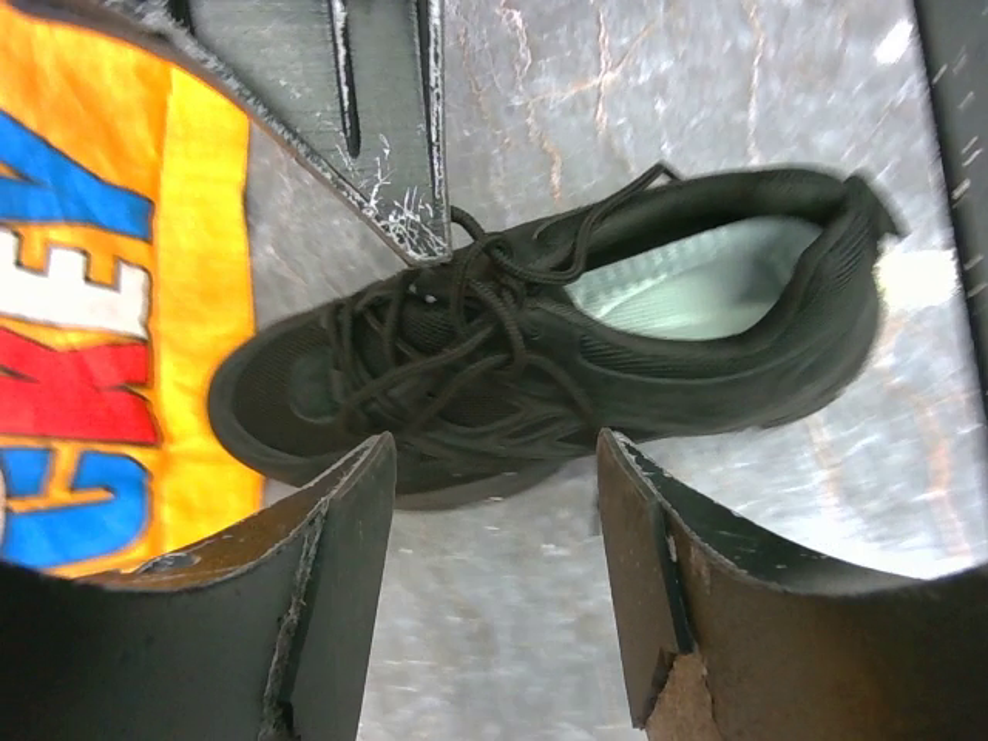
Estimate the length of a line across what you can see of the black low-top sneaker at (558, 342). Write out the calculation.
Physical size ≈ 8.7 cm
Endpoints: (528, 222), (586, 453)
Apparent size = √((586 − 528)² + (453 − 222)²) = 238 px
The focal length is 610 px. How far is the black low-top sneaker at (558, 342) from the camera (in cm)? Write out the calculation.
Depth = focal length × physical size ÷ apparent size = 610 × 8.7 ÷ 238 = 22.3 cm
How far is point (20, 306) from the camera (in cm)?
26.1
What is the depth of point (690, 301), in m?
0.228
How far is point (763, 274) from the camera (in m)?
0.219
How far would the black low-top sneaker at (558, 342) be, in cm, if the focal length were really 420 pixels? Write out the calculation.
Depth = focal length × physical size ÷ apparent size = 420 × 8.7 ÷ 238 = 15.4 cm
